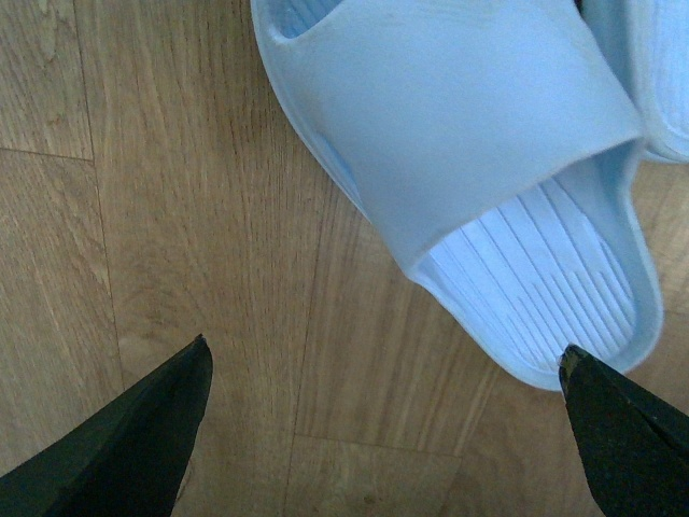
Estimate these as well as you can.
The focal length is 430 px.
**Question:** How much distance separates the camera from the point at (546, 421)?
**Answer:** Maybe 10.1 in.

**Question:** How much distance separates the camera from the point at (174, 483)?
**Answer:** Maybe 3.3 in.

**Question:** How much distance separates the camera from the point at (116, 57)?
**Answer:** Maybe 6.8 in.

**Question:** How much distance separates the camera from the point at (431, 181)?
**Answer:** Maybe 4.8 in.

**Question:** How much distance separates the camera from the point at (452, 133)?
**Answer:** Maybe 4.6 in.

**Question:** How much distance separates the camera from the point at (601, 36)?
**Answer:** Maybe 5.6 in.

